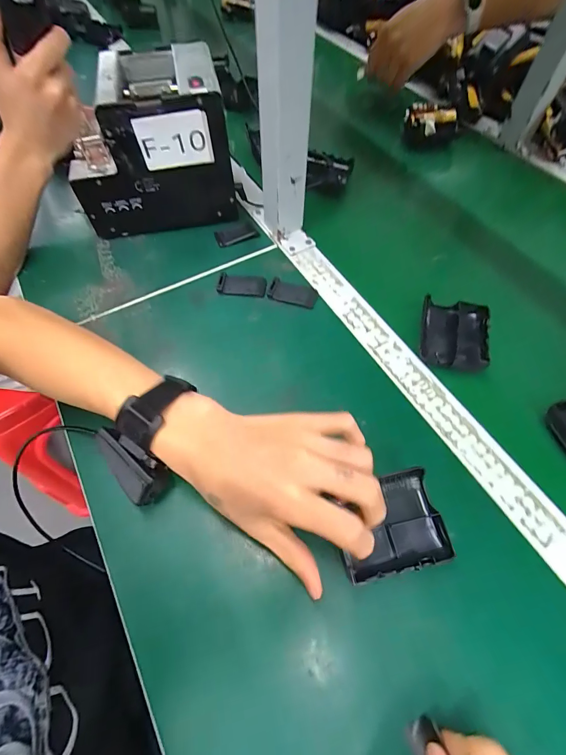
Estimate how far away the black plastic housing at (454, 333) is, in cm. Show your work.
Opposite edges: (458, 301), (458, 371)
Actual span: about 7.4 cm
Span in the image = 371 - 301 = 70 px
Focal length: about 360 px
Distance from the camera = focal length * actual span / span in the image = 360 * 7.4 / 70 = 38.1 cm
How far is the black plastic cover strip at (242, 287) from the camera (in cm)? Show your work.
Opposite edges: (217, 284), (267, 288)
Actual span: about 5.8 cm
Span in the image = sqrt((267 - 217)^2 + (288 - 284)^2) = 50 px
Distance from the camera = focal length * actual span / span in the image = 360 * 5.8 / 50 = 41.8 cm
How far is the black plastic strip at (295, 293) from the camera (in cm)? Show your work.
Opposite edges: (268, 288), (317, 299)
Actual span: about 5.8 cm
Span in the image = sqrt((317 - 268)^2 + (299 - 288)^2) = 50 px
Distance from the camera = focal length * actual span / span in the image = 360 * 5.8 / 50 = 41.8 cm
